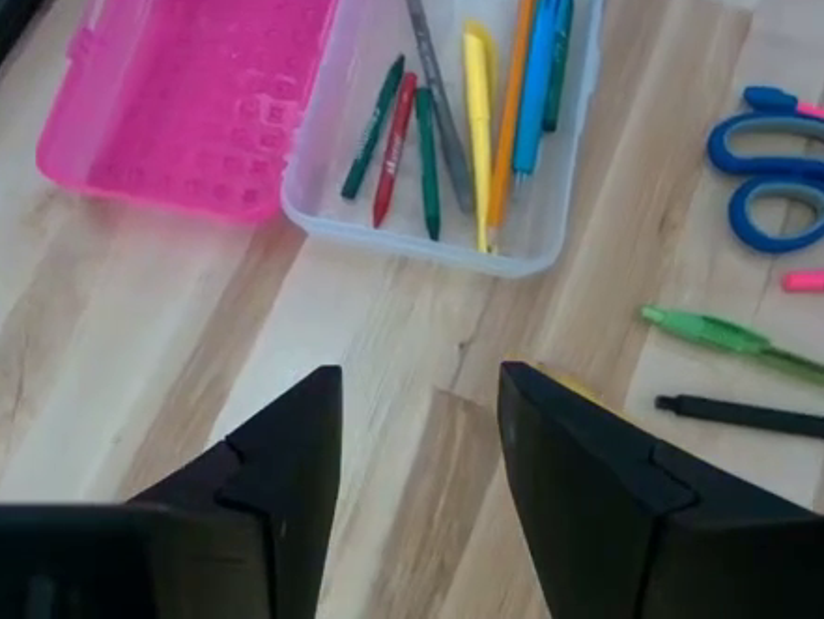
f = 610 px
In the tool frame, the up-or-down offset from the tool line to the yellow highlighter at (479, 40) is 7.0 cm up.
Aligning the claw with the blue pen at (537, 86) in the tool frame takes 7.7 cm right and 4.7 cm up.
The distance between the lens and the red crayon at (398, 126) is 32.1 cm.
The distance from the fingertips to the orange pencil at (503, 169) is 21.8 cm.
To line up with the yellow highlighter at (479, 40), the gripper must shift right.
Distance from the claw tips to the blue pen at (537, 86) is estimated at 25.3 cm.
